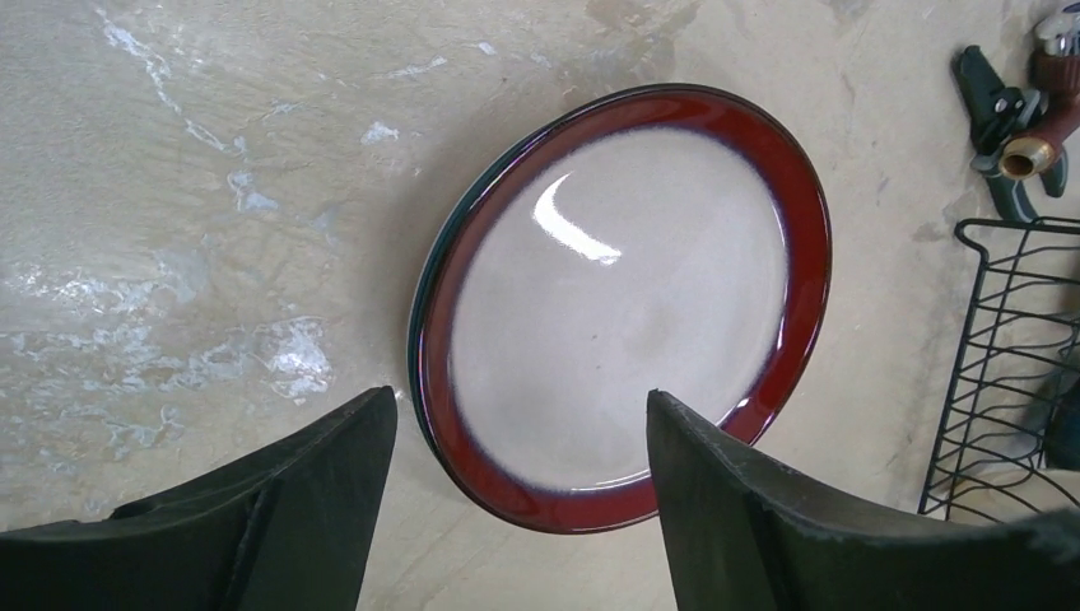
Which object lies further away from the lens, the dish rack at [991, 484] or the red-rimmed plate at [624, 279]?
dish rack
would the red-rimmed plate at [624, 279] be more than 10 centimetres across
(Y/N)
Y
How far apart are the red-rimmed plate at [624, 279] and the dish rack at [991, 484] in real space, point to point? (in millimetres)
521
